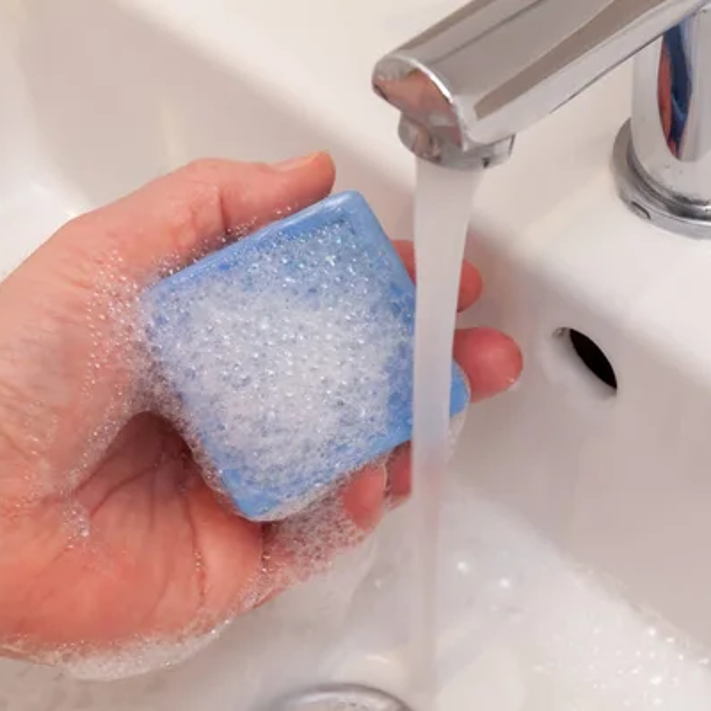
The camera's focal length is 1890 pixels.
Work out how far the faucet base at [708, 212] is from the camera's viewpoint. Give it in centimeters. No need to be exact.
Approx. 50 centimeters
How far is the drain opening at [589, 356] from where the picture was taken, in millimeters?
Approx. 526 millimeters
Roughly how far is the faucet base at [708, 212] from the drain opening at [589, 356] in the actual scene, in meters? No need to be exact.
Approx. 0.05 meters
